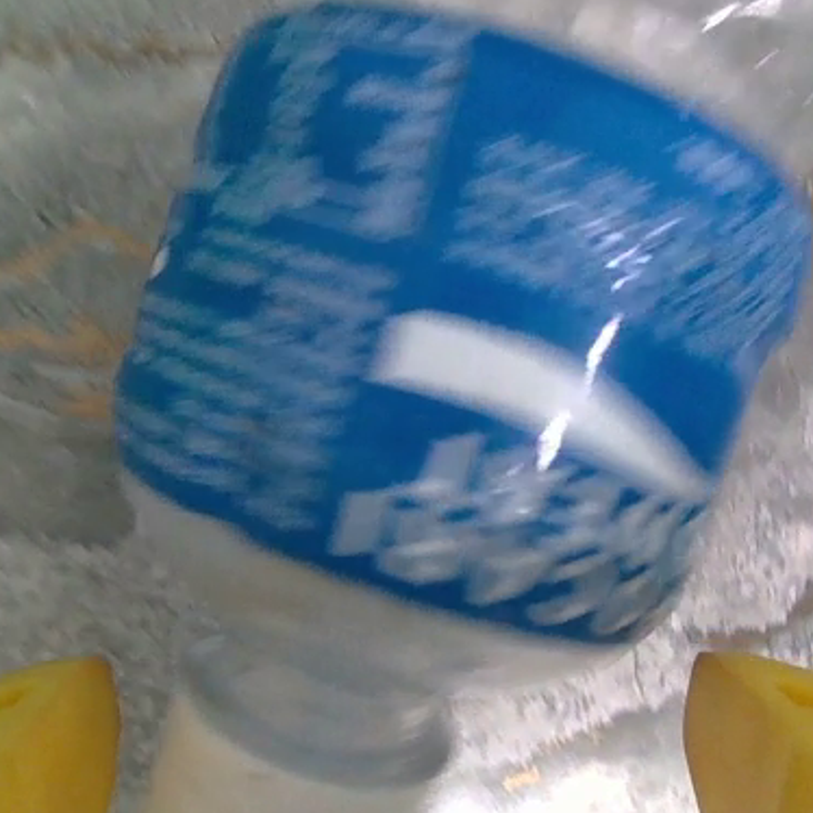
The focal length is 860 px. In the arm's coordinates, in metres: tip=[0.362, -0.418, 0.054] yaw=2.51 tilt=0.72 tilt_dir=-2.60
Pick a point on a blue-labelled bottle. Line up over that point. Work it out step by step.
Blue-labelled bottle: at (474, 290)
Where the gripper would land: (398, 705)
Gap right in the picture: about -0.005 m (measured parallel to the ground, though from here the point appears right of the landing spot)
Gap up in the picture: about 0.036 m
Picture right, in the arm's axes = (cos(yaw), sin(yaw)) = (cos(2.51), sin(2.51)) = (-0.807, 0.590)
Picture up, in the arm's axes = (-sin(yaw), cos(yaw)) = (-0.590, -0.807)
Move = gap right * picture right + gap up * picture up = -0.005 * (-0.807, 0.590) + 0.036 * (-0.590, -0.807) = (-0.017, -0.032) m
New position = tip + move = (0.362, -0.418) + (-0.017, -0.032) = (0.345, -0.450) m
Distance to move = sqrt((-0.017)^2 + (-0.032)^2) = 0.036 m
Lined up before moving (within 0.02 m)? 0.036 >= 0.02, so no
